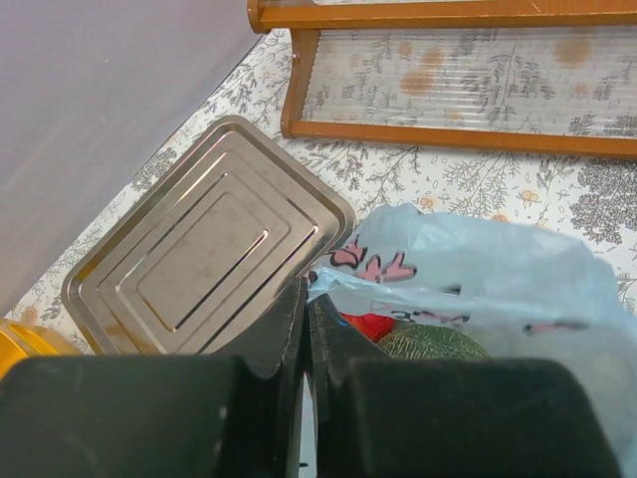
Estimate depth: the steel tray at (210,250). -> It's 49.7 centimeters away.
How far apart are the spot at (578,78) and the spot at (113,262) in real space, point to point? -> 62.3 centimeters or so.
What is the distance between the camera and the spot at (52,290)? -> I'd estimate 54.1 centimeters.
Distance from camera to the spot at (79,27): does it exceed 60 centimeters? Write 1 for yes and 0 for no. -> 0
the depth at the spot at (400,200)? -> Close to 45.8 centimeters.
How much farther than the spot at (578,78) is the spot at (113,262) from the camera? -> Around 7.8 centimeters, I think.
How far into the scene is the spot at (88,188), counting from the camera? -> Maybe 53.7 centimeters.
I'd like the distance from the camera to the spot at (119,230). -> I'd say 53.4 centimeters.
